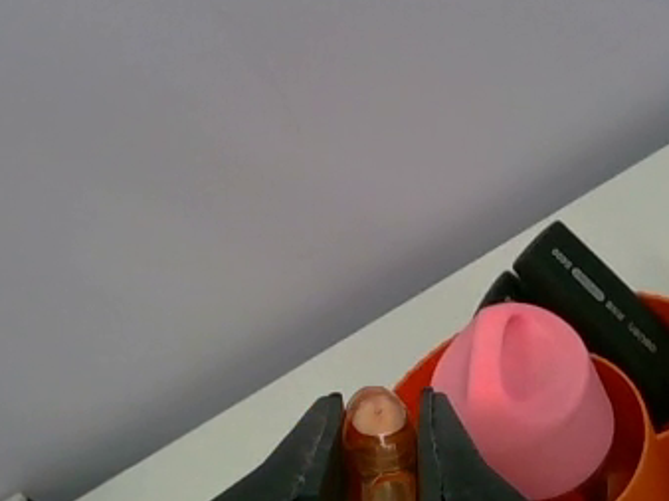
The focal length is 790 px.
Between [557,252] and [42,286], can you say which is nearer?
[557,252]

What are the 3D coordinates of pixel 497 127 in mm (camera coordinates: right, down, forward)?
(92, -69, 440)

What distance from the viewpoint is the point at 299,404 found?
441 mm

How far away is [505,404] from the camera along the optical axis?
18.1 centimetres

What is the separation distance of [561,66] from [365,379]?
204 mm

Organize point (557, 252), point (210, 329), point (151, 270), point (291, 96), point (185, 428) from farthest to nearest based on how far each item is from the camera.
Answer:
point (185, 428) > point (210, 329) > point (151, 270) > point (291, 96) > point (557, 252)

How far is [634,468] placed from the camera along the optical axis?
0.20 m

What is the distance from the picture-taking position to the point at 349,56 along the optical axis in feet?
1.31

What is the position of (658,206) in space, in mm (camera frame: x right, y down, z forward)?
(174, -24, 410)

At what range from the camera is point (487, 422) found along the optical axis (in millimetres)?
183

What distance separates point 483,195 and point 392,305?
0.289 ft

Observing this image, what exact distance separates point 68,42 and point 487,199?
0.24 m

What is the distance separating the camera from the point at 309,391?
445mm

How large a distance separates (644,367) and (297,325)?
0.874ft

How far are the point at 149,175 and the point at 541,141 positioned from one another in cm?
21.9

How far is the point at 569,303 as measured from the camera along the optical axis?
242mm

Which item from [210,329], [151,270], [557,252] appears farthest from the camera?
[210,329]

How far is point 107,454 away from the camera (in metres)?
0.49

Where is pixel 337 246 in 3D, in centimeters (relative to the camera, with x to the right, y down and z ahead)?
(0.2, -0.2, 45.4)

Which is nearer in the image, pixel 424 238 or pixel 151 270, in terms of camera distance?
pixel 151 270

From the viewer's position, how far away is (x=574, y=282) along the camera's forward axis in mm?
245

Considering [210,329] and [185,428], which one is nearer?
[210,329]

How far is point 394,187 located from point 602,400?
26.4cm
